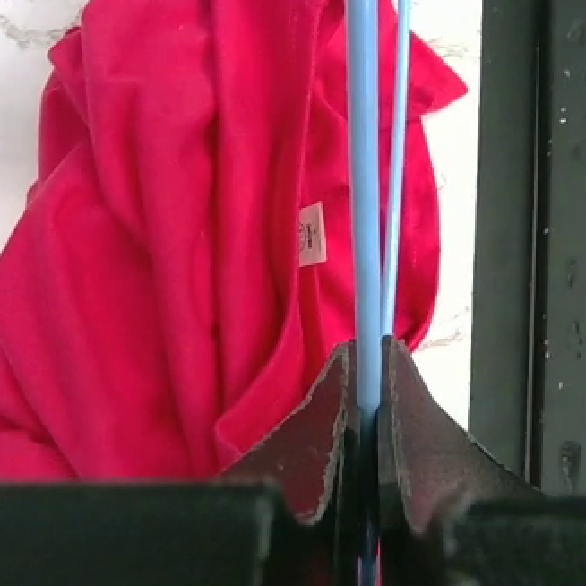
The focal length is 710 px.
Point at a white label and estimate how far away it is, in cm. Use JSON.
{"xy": [310, 223], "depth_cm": 30.0}
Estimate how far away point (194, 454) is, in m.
0.278
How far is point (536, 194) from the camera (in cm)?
35.5
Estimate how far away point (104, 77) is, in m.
0.261
